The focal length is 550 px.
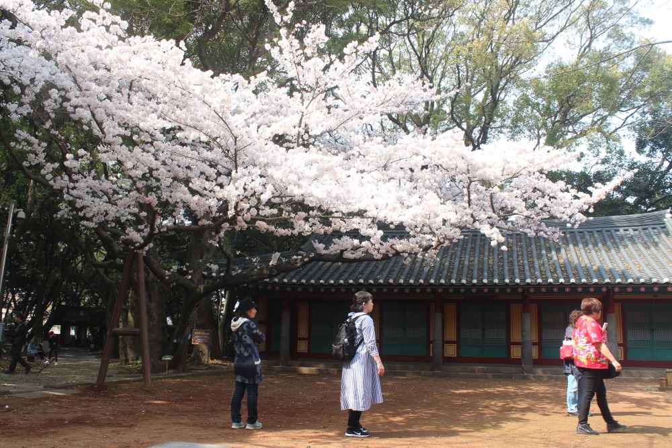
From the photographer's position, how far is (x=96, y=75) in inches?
372

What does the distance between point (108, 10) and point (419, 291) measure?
11.4 metres

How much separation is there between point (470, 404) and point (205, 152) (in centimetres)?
647

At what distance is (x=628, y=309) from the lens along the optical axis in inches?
651

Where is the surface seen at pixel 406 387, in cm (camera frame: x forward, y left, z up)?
(1254, -161, -372)

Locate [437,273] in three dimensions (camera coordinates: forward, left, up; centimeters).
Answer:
(1666, -307, -148)

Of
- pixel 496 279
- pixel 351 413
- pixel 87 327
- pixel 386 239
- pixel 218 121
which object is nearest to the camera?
pixel 351 413

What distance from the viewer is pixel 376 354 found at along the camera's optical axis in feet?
19.1

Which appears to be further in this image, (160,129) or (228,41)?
(228,41)

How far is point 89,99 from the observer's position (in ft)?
30.1

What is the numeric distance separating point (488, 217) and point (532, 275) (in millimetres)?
5318

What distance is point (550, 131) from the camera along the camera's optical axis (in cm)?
2144

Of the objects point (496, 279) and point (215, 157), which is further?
point (496, 279)

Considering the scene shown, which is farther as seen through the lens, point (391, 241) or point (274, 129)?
point (391, 241)

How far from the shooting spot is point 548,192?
11414 millimetres

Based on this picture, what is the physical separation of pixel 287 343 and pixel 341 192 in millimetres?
9850

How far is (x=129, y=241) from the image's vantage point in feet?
35.9

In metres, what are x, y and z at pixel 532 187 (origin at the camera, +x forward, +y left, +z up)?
(11.38, -4.05, 0.76)

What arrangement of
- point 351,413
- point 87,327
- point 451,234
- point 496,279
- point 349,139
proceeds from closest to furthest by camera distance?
point 351,413 → point 451,234 → point 349,139 → point 496,279 → point 87,327

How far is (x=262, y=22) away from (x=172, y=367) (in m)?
9.59

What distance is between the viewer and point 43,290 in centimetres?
2125

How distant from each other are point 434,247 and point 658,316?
916 centimetres

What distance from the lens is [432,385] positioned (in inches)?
523
